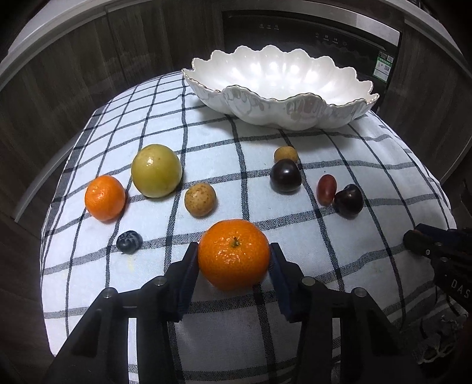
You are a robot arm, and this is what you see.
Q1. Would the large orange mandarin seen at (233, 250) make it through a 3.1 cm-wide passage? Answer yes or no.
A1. No

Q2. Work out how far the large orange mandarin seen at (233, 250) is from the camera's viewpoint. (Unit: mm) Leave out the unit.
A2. 97

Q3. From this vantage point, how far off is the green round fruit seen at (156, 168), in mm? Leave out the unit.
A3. 138

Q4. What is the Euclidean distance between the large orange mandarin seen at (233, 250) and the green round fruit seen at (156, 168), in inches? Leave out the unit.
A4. 3.6

